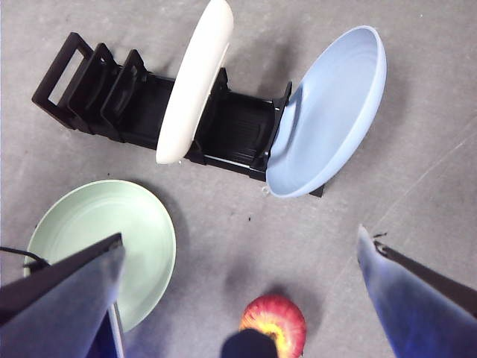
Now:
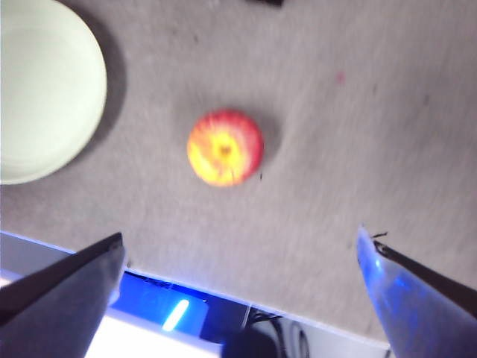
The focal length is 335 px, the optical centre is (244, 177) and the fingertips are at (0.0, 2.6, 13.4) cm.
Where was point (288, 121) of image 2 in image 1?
[328, 300]
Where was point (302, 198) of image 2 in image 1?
out of view
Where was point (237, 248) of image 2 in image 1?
out of view
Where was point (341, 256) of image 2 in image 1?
out of view
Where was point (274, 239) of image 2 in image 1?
out of view
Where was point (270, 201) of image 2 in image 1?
out of view
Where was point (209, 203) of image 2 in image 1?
out of view
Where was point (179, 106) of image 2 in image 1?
[232, 276]
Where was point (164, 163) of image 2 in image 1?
[215, 331]
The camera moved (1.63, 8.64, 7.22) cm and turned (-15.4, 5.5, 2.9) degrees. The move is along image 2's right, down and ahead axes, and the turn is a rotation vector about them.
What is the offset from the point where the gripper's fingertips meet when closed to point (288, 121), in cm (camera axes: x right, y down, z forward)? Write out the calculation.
Match in image 1: (328, 300)
Lens distortion: small
Corrected for the turn = (328, 300) rotated by (15.4, -5.5, -2.9) degrees = (294, 200)
Parallax in y = 200 - 121 = 79 px
Pixels from centre = 200 - 177 = 23 px
Depth = (focal length * move down - pixels from centre * move ahead) / parallax = (335 * 8.64 - 23 * 7.22) / 79 = (2894.4 - 166.06) / 79 = 2728.34 / 79 = 34.5 cm
Right of the camera = (x - centre x) * depth / focal length = (288 - 244) * 34.5 / 335 = 4.5 cm
Down from the camera = (y - centre y) * depth / focal length = (121 - 177) * 34.5 / 335 = -5.8 cm
Offset = (right, down, depth) - fingertips = (4.5, -5.8, 34.5) - (0.0, 2.6, 13.4) = (4.5, -8.4, 21.1) cm
Between the fingers? no
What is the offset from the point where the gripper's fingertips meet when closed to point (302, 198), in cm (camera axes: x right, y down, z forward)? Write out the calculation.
Match in image 1: out of view, so can't triangulate
Estimated depth: about 34.7 cm
Right of the camera = (x - centre x) * depth / focal length = (302 - 244) * 34.7 / 335 = 6.0 cm
Down from the camera = (y - centre y) * depth / focal length = (198 - 177) * 34.7 / 335 = 2.2 cm
Offset = (right, down, depth) - fingertips = (6.0, 2.2, 34.7) - (0.0, 2.6, 13.4) = (6.0, -0.4, 21.3) cm
Between the fingers? no
